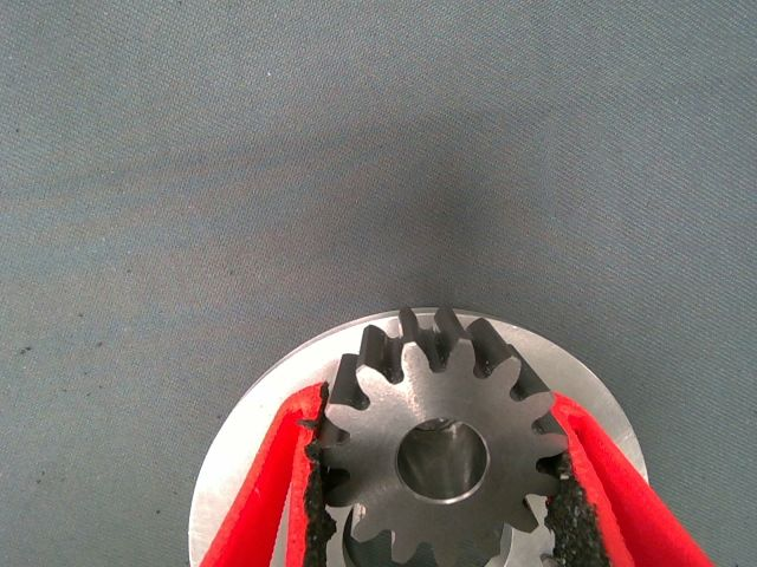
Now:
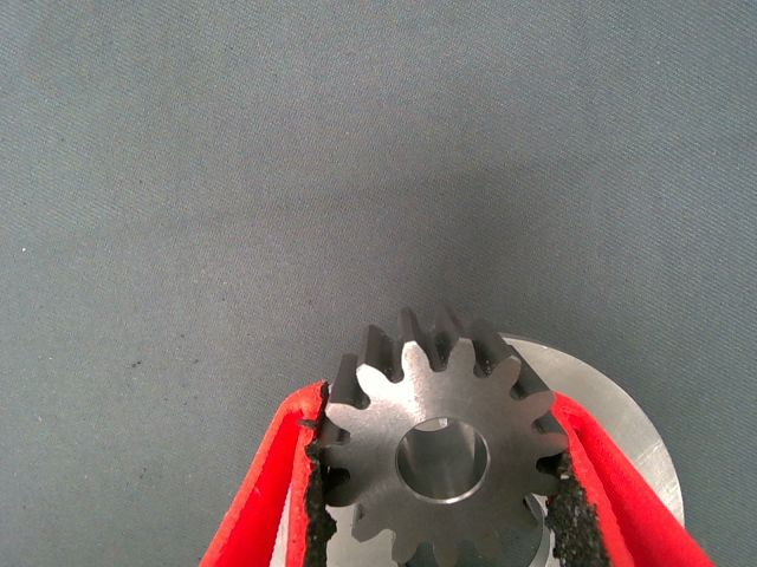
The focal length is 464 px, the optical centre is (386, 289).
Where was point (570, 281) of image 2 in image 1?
[525, 244]
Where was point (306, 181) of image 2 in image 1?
[222, 130]
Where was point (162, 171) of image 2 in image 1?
[45, 118]
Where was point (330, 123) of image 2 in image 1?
[248, 62]
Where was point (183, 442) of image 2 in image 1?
[89, 438]
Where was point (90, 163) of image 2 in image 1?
out of view
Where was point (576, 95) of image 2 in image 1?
[529, 33]
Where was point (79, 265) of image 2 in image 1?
out of view
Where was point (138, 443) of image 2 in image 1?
[33, 442]
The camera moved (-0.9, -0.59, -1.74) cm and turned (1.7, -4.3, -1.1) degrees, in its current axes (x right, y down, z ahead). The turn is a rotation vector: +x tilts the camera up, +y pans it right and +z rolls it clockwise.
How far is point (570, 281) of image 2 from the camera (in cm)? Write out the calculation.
Match in image 1: (525, 244)
Lens distortion: small
Corrected for the turn = (525, 244) rotated by (-1.7, 4.3, 1.1) degrees = (564, 260)
Disparity in y = 260 - 281 = -21 px
Pixels from centre = 260 - 289 = -29 px
Depth = (focal length * move down - pixels from centre * move ahead) / disparity = (464 * (-0.59) - (-29) * (-1.74)) / (-21) = (-273.76 - 50.46) / (-21) = -324.22 / (-21) = 15.4 cm
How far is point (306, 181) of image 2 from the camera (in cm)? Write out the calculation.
Match in image 1: (222, 130)
Lens distortion: small
Corrected for the turn = (222, 130) rotated by (-1.7, 4.3, 1.1) degrees = (264, 146)
Disparity in x = 264 - 306 = -42 px
Pixels from centre = 264 - 386 = -122 px
Depth = (focal length * move right - pixels from centre * move ahead) / disparity = (464 * (-0.9) - (-122) * (-1.74)) / (-42) = (-417.6 - 212.28) / (-42) = -629.88 / (-42) = 15.0 cm
